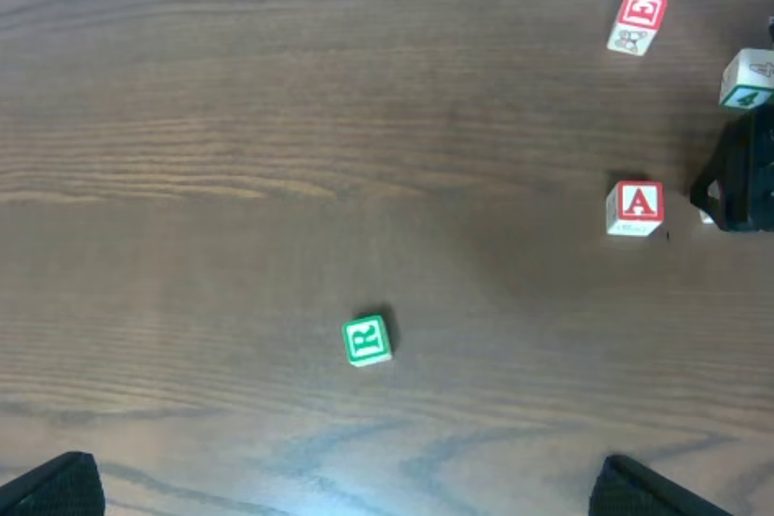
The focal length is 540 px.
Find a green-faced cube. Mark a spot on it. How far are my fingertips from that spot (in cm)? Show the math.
Where the fingertips would meet: pixel (335, 482), depth ≈ 9.5 cm
Green-faced cube: pixel (367, 347), depth ≈ 38.6 cm
Forward = object depth - fingertip depth = 38.6 - 9.5 = 29.1 cm
Right of the fingertips ≈ 2.0 cm
Down from the fingertips ≈ 0.6 cm
Distance = sqrt(forward^2 + right^2 + down^2) = sqrt(29.1^2 + 2.0^2 + 0.6^2) = 29.2 cm
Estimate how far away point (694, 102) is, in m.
0.41
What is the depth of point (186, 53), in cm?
51.1
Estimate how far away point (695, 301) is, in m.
0.38
